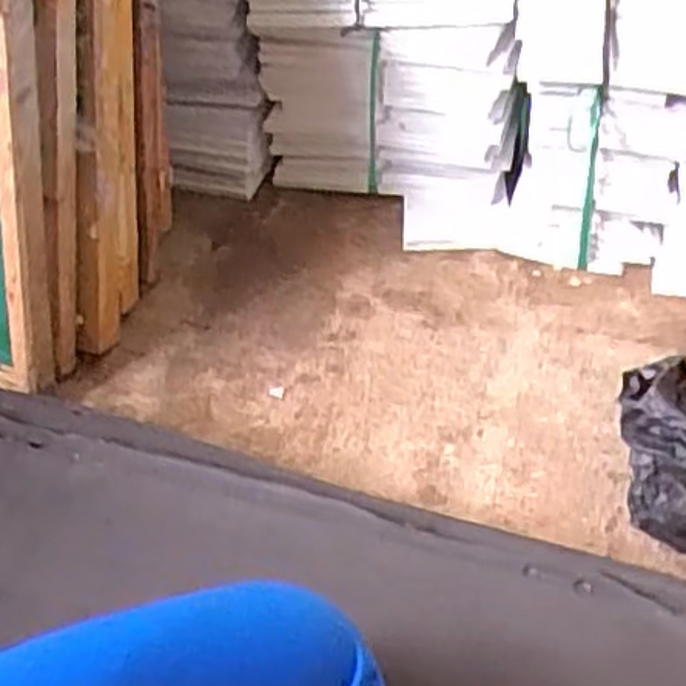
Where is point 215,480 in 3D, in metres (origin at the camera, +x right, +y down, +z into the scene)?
(-0.099, 0.106, 0.736)

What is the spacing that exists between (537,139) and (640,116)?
10.6cm

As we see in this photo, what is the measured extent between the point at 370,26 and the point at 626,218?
311 mm

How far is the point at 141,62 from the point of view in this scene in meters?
0.91

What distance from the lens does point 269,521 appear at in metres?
0.71

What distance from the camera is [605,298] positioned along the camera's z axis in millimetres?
951

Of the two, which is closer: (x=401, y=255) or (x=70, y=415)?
(x=70, y=415)

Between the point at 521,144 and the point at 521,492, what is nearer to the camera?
the point at 521,492

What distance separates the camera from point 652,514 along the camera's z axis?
73.3cm

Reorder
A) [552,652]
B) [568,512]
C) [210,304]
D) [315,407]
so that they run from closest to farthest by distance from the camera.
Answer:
[552,652], [568,512], [315,407], [210,304]

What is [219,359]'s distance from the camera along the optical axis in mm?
920

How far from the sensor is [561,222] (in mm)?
959

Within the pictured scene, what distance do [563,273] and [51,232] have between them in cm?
49.4

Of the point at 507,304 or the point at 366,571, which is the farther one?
the point at 507,304

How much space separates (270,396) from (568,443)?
0.27m

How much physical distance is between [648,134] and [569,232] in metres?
0.14

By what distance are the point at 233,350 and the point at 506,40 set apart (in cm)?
39.6

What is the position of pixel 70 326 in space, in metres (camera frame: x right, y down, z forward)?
(-0.253, -0.016, 0.884)

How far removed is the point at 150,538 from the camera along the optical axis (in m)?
0.71

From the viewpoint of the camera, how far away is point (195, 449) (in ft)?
2.53

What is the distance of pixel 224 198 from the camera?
1082 mm

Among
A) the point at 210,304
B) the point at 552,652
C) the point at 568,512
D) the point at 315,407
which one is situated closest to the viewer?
the point at 552,652

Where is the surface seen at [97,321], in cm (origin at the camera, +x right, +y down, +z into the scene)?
(-23.6, -2.1, 91.7)
